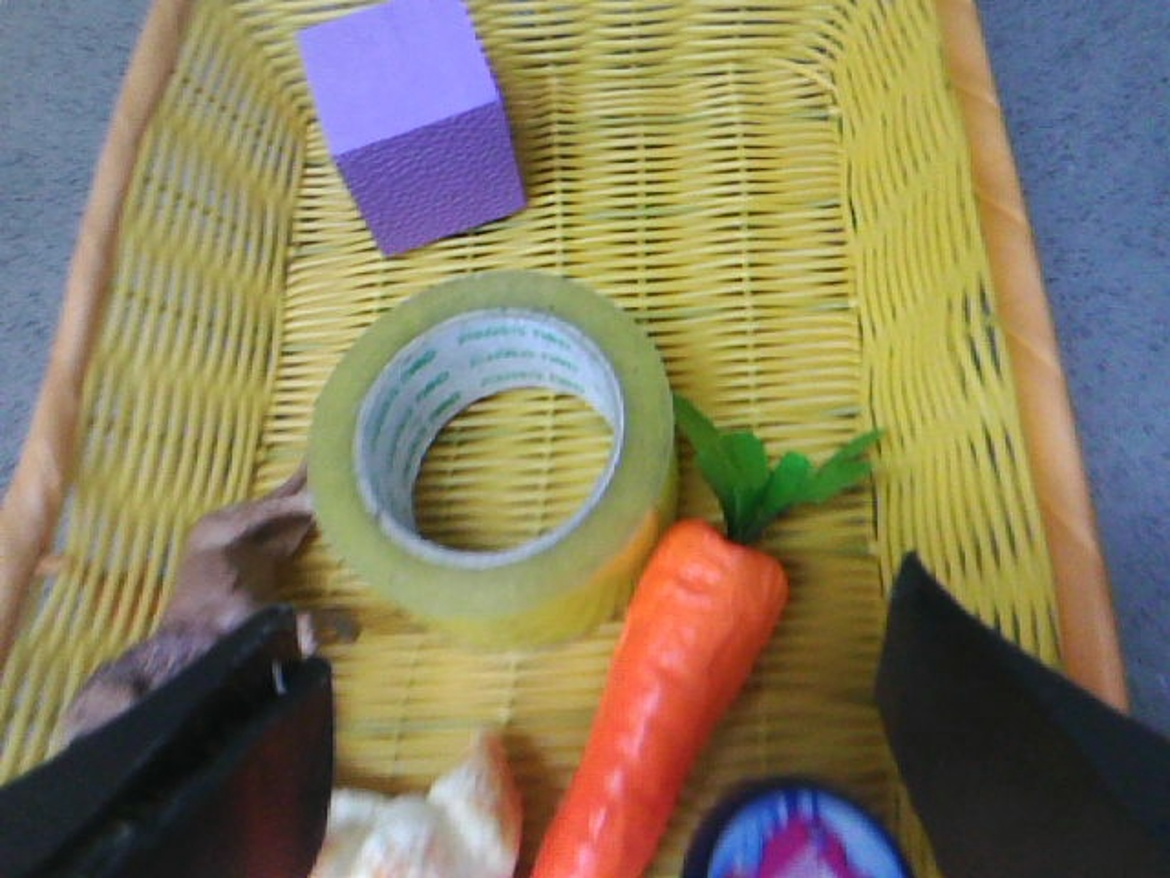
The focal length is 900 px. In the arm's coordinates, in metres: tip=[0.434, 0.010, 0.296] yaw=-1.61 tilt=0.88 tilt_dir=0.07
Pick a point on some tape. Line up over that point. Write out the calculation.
Tape: at (490, 449)
Going straight down, the gripper lands at: (674, 799)
Error right in the picture ≈ -0.060 m
Error up in the picture ≈ 0.121 m
Picture right, in the arm's axes = (cos(yaw), sin(yaw)) = (cos(-1.61), sin(-1.61)) = (-0.039, -0.999)
Picture up, in the arm's axes = (-sin(yaw), cos(yaw)) = (0.999, -0.039)
Move = error right × picture right + error up × picture up = -0.060 × (-0.039, -0.999) + 0.121 × (0.999, -0.039) = (0.123, 0.055) m
Target = tip + move = (0.434, 0.010) + (0.123, 0.055) = (0.557, 0.065) m
Length of the move = √(0.123² + 0.055²) = 0.135 m
Lined up before the move (within 0.02 m)? 0.135 ≥ 0.02, so no
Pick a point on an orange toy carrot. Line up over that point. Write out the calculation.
Orange toy carrot: at (668, 679)
Going straight down, the gripper lands at: (674, 799)
Error right in the picture ≈ 0.001 m
Error up in the picture ≈ 0.028 m
Picture right, in the arm's axes = (cos(yaw), sin(yaw)) = (cos(-1.61), sin(-1.61)) = (-0.039, -0.999)
Picture up, in the arm's axes = (-sin(yaw), cos(yaw)) = (0.999, -0.039)
Move = error right × picture right + error up × picture up = 0.001 × (-0.039, -0.999) + 0.028 × (0.999, -0.039) = (0.028, -0.002) m
Target = tip + move = (0.434, 0.010) + (0.028, -0.002) = (0.462, 0.008) m
Length of the move = √(0.028² + (-0.002)²) = 0.028 m
Lined up before the move (within 0.02 m)? 0.028 ≥ 0.02, so no
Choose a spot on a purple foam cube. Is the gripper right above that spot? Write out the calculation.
Purple foam cube: at (412, 125)
Going straight down, the gripper lands at: (674, 799)
Error right in the picture ≈ -0.071 m
Error up in the picture ≈ 0.203 m
Picture right, in the arm's axes = (cos(yaw), sin(yaw)) = (cos(-1.61), sin(-1.61)) = (-0.039, -0.999)
Picture up, in the arm's axes = (-sin(yaw), cos(yaw)) = (0.999, -0.039)
Move = error right × picture right + error up × picture up = -0.071 × (-0.039, -0.999) + 0.203 × (0.999, -0.039) = (0.206, 0.063) m
Target = tip + move = (0.434, 0.010) + (0.206, 0.063) = (0.640, 0.073) m
Length of the move = √(0.206² + 0.063²) = 0.215 m
Lined up (within 0.02 m)? 0.215 ≥ 0.02, so no
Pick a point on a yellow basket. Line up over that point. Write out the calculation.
Yellow basket: at (924, 311)
Going straight down, the gripper lands at: (674, 799)
Error right in the picture ≈ 0.087 m
Error up in the picture ≈ 0.137 m
Picture right, in the arm's axes = (cos(yaw), sin(yaw)) = (cos(-1.61), sin(-1.61)) = (-0.039, -0.999)
Picture up, in the arm's axes = (-sin(yaw), cos(yaw)) = (0.999, -0.039)
Move = error right × picture right + error up × picture up = 0.087 × (-0.039, -0.999) + 0.137 × (0.999, -0.039) = (0.133, -0.092) m
Target = tip + move = (0.434, 0.010) + (0.133, -0.092) = (0.567, -0.082) m
Length of the move = √(0.133² + (-0.092)²) = 0.162 m
Lined up before the move (within 0.02 m)? 0.162 ≥ 0.02, so no
